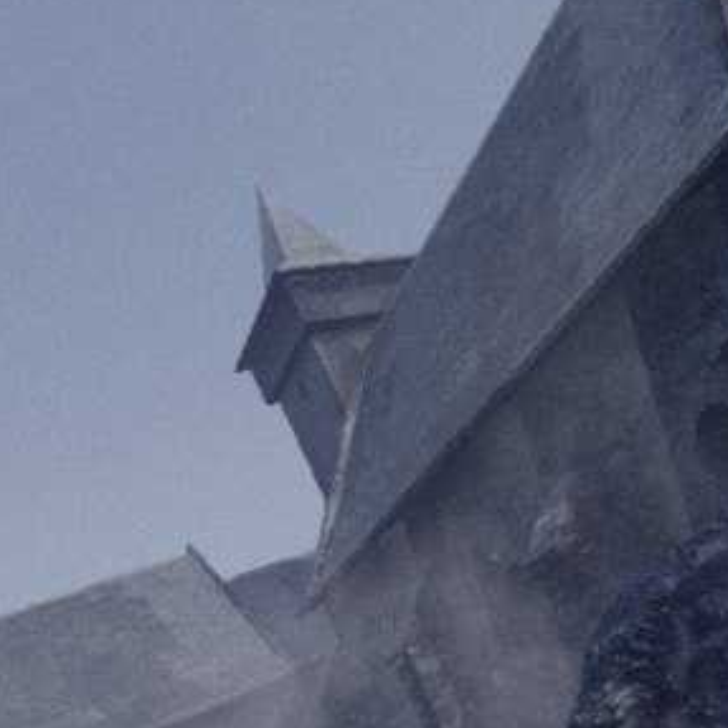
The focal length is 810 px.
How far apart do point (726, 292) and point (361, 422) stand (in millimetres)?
11788

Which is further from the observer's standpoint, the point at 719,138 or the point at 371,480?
the point at 371,480

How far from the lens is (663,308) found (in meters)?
9.03

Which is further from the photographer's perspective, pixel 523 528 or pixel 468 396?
pixel 468 396

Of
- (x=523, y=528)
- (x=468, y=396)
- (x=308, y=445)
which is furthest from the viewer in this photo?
(x=308, y=445)

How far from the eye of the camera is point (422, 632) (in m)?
12.9

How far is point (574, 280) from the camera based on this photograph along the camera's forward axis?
10044 mm

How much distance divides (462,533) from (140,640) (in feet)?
54.9

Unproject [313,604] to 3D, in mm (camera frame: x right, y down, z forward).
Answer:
(-1062, 5095, 16490)

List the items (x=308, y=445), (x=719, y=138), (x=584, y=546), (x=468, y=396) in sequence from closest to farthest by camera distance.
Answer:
(x=719, y=138) < (x=584, y=546) < (x=468, y=396) < (x=308, y=445)

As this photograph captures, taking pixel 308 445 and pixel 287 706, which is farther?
pixel 287 706

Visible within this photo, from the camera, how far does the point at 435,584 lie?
13469 millimetres

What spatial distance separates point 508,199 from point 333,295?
8546mm

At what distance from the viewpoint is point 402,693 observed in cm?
1536

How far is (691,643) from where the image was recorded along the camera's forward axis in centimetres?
566

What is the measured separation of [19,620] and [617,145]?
24.4 metres

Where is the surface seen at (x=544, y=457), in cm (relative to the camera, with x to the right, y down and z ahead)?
(244, 133, 1096)

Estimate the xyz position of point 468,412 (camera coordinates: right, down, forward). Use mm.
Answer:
(1536, 773, 12015)

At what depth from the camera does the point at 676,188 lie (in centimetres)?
823

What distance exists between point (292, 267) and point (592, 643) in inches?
648

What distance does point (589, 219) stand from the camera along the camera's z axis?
1038cm

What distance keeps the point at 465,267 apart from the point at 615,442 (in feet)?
19.9

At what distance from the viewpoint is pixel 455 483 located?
12.7 m
